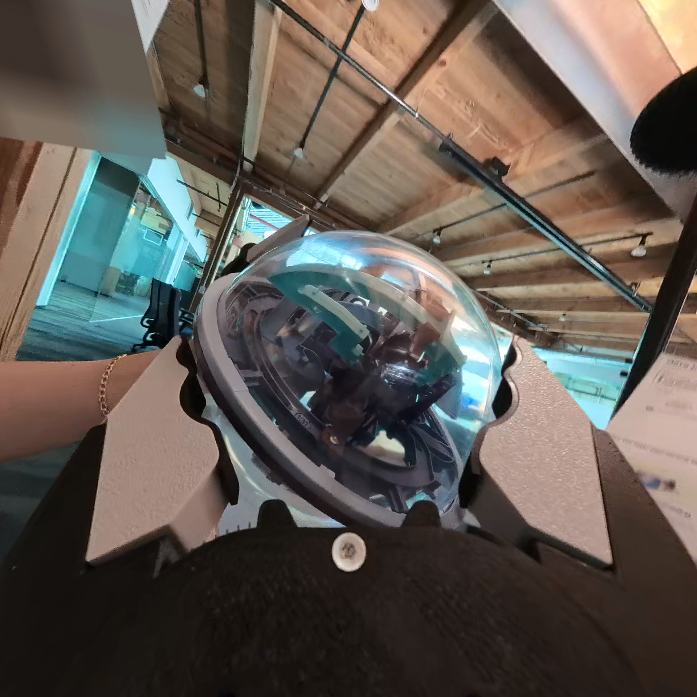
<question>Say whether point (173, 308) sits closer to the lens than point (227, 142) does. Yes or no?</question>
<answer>Yes.</answer>
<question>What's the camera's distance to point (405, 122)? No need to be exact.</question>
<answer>Roughly 3.1 m.</answer>
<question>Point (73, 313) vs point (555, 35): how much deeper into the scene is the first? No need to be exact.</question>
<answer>Roughly 3.5 m.</answer>
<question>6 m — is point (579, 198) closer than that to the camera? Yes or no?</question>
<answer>Yes.</answer>
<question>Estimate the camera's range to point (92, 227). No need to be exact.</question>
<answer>Roughly 4.4 m.</answer>
